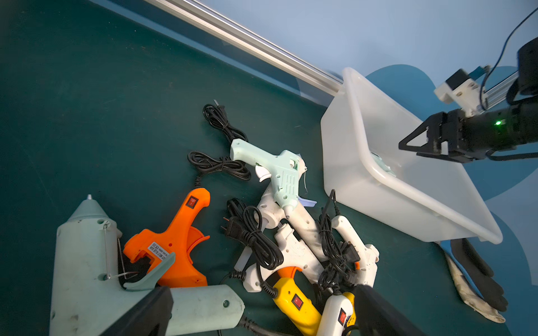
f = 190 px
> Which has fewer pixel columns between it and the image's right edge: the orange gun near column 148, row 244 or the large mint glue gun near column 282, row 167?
the large mint glue gun
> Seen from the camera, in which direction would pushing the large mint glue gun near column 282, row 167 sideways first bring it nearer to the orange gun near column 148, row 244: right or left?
left
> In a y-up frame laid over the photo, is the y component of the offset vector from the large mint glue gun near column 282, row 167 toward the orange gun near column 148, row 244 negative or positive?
negative
